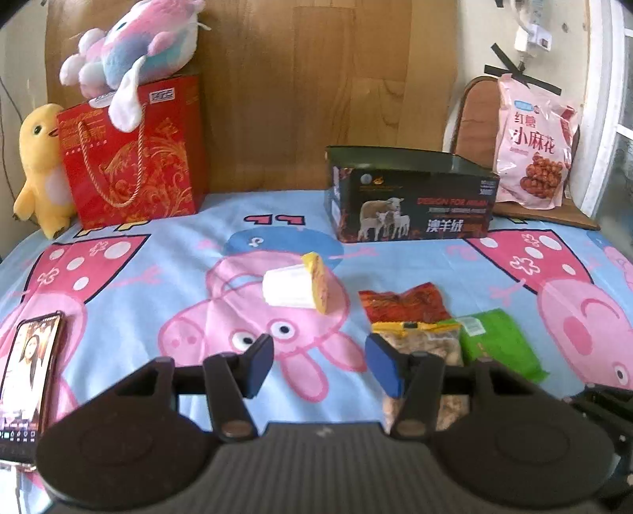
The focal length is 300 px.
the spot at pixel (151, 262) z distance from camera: 28.0 cm.
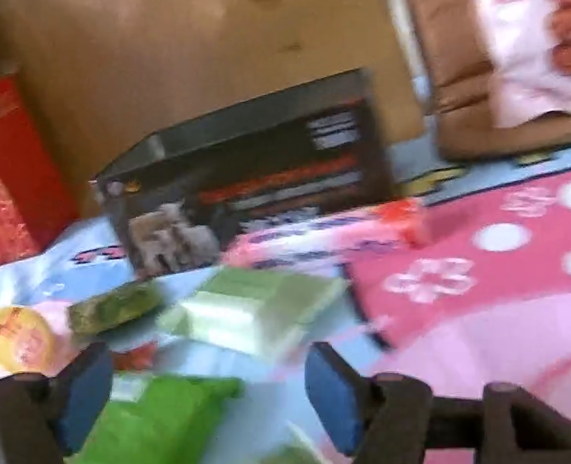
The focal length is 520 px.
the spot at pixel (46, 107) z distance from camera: 56.0 cm.
